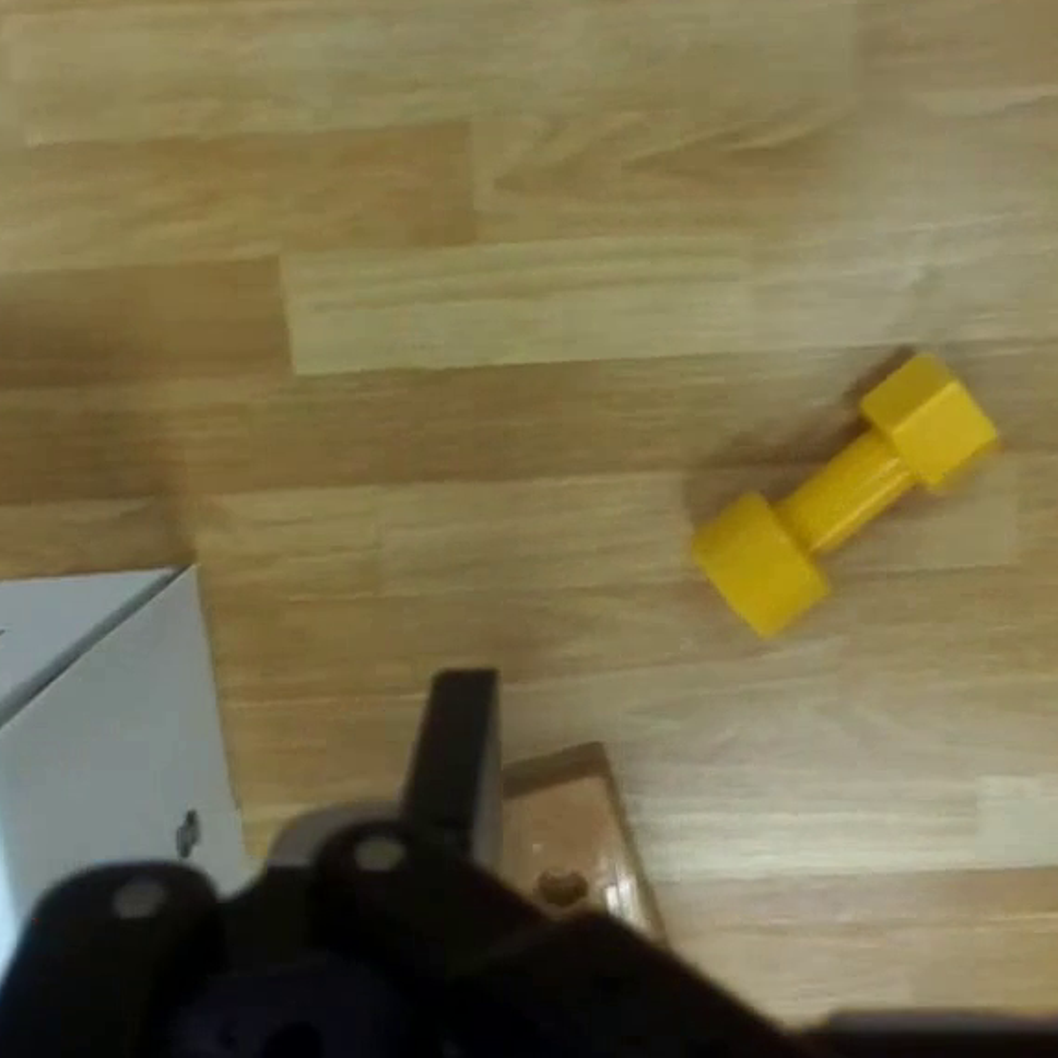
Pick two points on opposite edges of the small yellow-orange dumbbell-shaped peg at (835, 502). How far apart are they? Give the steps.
Actual span ≈ 6.8 cm
Edges: (723, 594), (968, 394)
Span in the image = √((968 − 723)² + (594 − 394)²) = 316 px
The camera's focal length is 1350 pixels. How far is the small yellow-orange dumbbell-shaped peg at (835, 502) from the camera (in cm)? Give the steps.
Depth = focal length × actual span / span in the image = 1350 × 6.8 / 316 = 29.1 cm
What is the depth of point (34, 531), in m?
0.33
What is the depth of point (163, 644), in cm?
30.2
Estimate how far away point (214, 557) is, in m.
0.33
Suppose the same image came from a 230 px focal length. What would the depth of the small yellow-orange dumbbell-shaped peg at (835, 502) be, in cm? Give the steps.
Depth = focal length × actual span / span in the image = 230 × 6.8 / 316 = 4.9 cm
